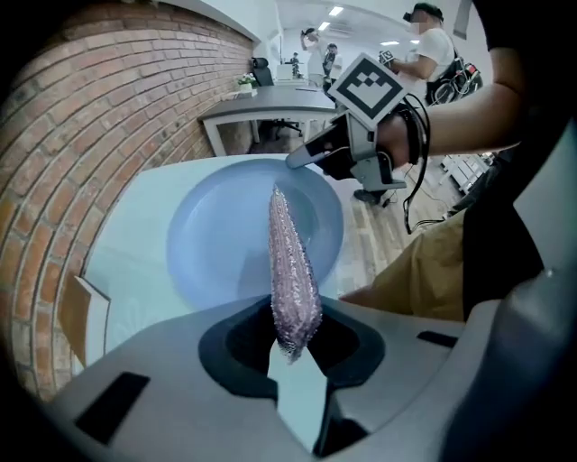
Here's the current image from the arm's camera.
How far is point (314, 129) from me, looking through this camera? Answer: From the lens, point (314, 129) is about 2063 millimetres away.
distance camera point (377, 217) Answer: The depth of point (377, 217) is 1177 millimetres.
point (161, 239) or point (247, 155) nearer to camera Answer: Point (161, 239) and point (247, 155) differ in depth, and the closer of them is point (161, 239).
